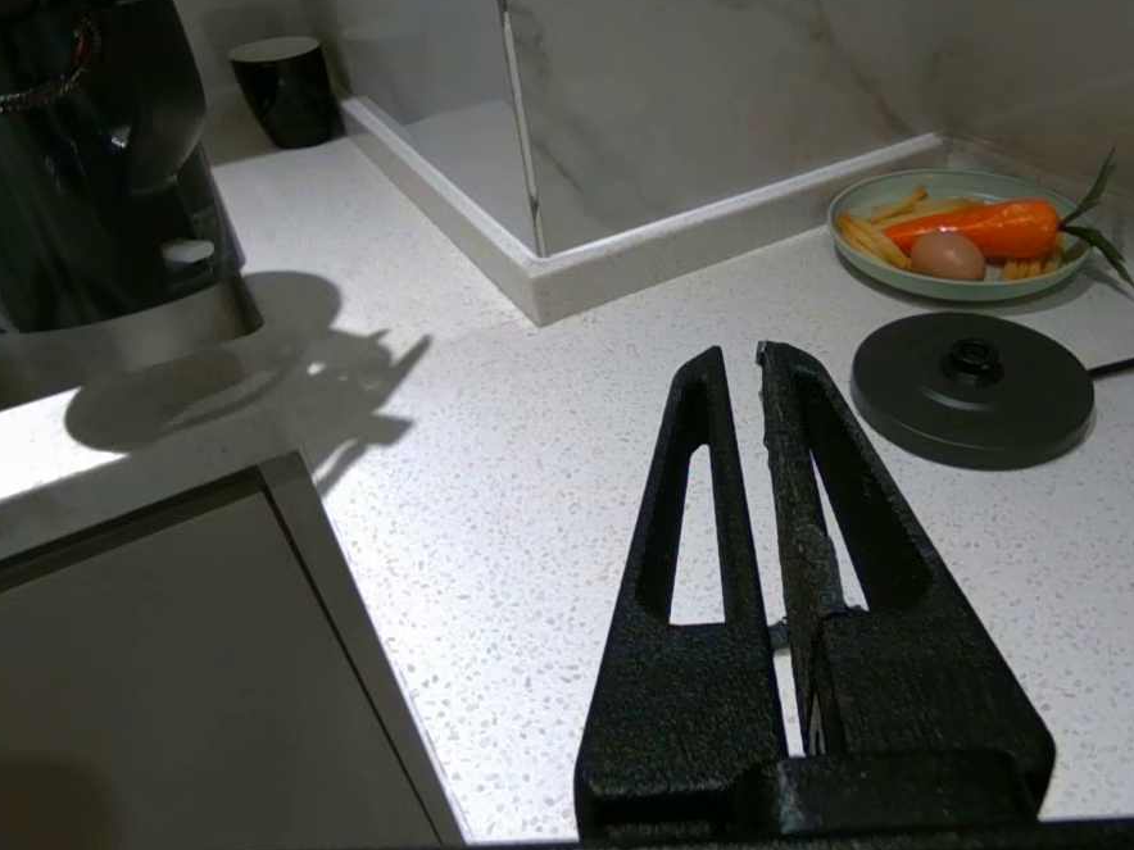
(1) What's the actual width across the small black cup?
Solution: A grasp on the small black cup requires a jaw opening of about 8.7 cm.
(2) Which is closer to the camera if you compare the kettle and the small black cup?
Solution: For the kettle versus the small black cup, closer to the camera is the kettle.
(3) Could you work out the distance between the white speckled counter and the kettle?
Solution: As the crow flies, the white speckled counter to the kettle is 25.0 cm.
